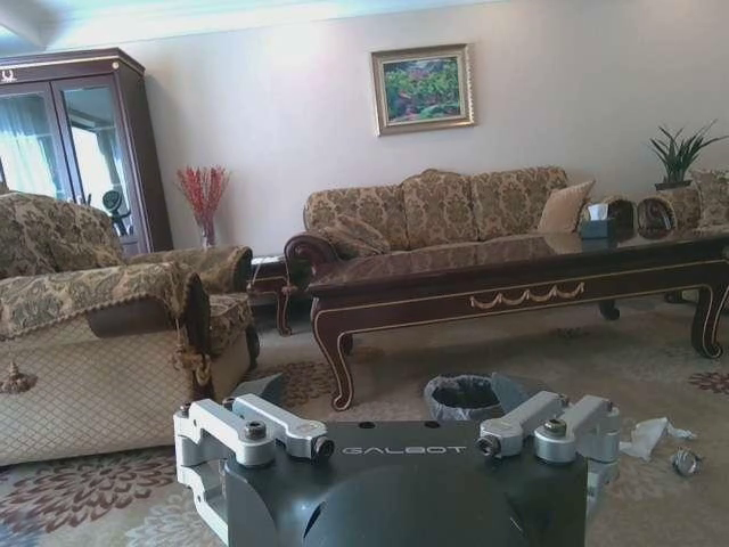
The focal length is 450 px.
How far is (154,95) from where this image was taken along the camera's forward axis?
356.8 cm

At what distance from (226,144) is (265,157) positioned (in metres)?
0.337

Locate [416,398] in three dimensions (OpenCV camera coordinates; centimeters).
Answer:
(19.9, 48.0, 182.0)

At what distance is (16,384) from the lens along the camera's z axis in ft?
4.342

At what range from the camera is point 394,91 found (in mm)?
3656

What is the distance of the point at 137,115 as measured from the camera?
3326 mm

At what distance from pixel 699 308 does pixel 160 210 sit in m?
3.515

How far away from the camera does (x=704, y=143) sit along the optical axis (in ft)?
12.516

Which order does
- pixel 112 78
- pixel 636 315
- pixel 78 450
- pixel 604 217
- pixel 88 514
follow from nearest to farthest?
1. pixel 88 514
2. pixel 78 450
3. pixel 604 217
4. pixel 636 315
5. pixel 112 78

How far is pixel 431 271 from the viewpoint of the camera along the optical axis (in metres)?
1.701

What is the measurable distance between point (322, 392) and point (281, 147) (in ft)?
7.749

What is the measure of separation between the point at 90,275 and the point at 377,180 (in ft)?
8.800

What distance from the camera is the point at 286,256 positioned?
2.838m

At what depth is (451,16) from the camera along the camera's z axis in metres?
3.597

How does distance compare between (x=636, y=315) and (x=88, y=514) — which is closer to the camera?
(x=88, y=514)

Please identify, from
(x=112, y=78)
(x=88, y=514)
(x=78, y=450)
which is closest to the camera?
(x=88, y=514)

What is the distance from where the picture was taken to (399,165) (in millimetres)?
3745

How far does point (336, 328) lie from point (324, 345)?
0.085 metres

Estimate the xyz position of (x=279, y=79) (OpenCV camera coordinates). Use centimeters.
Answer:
(-70.3, -161.0, 360.3)

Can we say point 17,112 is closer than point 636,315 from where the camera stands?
No

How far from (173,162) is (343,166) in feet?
4.526

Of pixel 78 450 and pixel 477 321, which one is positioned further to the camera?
pixel 477 321

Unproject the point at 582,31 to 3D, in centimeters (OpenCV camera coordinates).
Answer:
(176.4, -203.3, 365.6)
